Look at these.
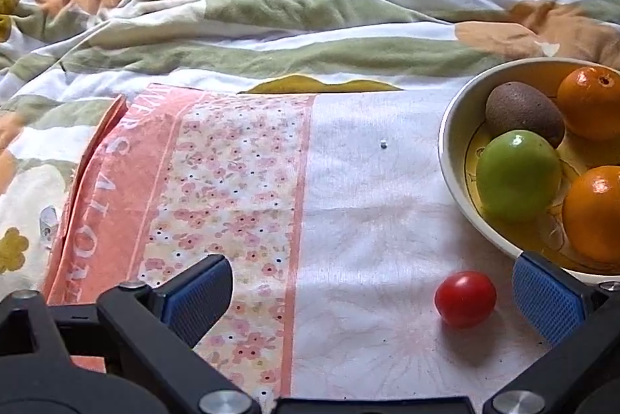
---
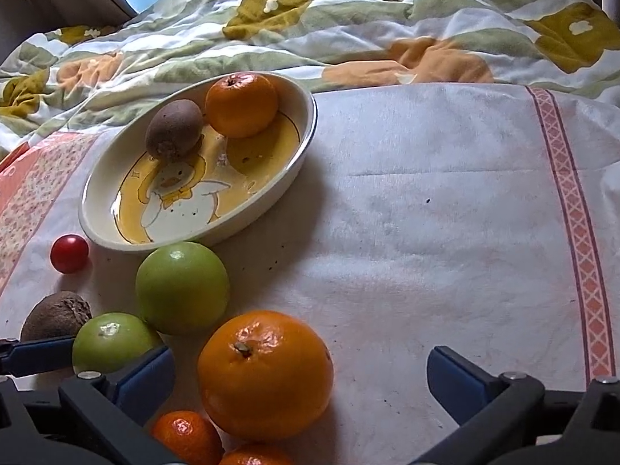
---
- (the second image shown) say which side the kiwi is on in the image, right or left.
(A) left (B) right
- (A) left
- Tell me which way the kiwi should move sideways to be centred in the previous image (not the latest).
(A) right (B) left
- (B) left
